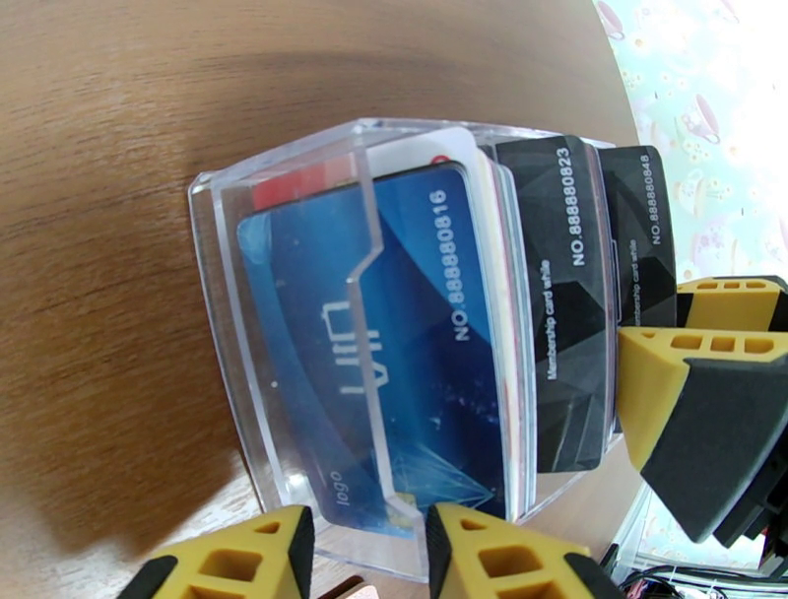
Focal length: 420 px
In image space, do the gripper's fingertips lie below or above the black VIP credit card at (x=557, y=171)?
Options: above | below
below
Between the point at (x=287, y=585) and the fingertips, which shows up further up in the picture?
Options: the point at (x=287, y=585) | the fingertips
the fingertips
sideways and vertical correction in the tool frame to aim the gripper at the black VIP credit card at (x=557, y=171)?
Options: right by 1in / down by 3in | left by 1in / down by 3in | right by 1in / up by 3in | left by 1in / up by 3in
right by 1in / up by 3in
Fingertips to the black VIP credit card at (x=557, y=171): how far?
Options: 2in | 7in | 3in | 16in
3in
